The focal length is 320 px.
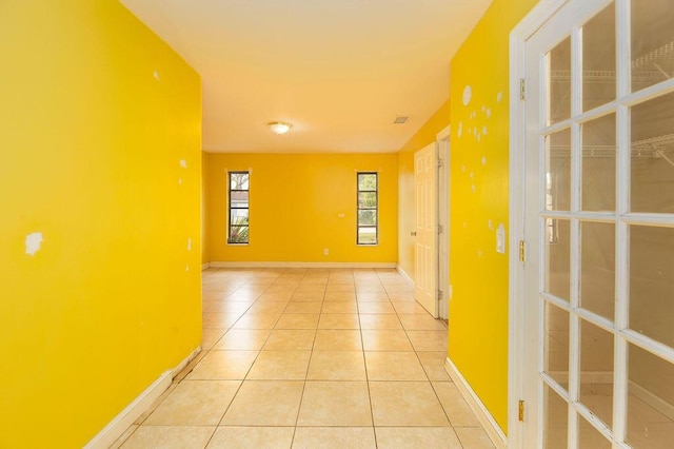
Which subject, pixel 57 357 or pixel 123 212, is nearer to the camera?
pixel 57 357

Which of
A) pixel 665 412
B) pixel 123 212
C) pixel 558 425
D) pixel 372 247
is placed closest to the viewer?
pixel 665 412

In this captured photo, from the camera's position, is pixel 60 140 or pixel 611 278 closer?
pixel 611 278

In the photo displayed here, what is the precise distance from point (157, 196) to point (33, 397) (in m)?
1.33

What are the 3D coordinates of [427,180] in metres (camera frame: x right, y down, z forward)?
(1.22, -0.59, 4.36)

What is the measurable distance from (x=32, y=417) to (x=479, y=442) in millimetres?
2220

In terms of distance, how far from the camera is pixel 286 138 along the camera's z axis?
19.1 feet

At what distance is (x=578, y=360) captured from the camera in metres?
1.23

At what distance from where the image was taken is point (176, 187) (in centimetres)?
258

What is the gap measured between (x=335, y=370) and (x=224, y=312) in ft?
7.12

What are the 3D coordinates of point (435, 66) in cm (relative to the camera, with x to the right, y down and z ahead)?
(85, -136, 277)

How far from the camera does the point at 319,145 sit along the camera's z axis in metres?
6.47

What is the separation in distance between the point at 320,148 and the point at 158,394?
5307 mm

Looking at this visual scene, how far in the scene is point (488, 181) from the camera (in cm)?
199

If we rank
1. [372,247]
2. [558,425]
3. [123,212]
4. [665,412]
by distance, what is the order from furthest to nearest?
[372,247] → [123,212] → [558,425] → [665,412]

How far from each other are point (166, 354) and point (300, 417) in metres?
1.15

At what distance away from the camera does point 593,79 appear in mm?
1157

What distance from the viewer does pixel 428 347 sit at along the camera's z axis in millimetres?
3154

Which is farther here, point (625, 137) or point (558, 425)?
point (558, 425)

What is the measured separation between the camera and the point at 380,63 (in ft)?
8.86

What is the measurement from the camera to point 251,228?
24.4ft

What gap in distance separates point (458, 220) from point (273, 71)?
6.70 ft

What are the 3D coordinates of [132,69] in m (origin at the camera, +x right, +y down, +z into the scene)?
(-1.29, -0.98, 2.03)
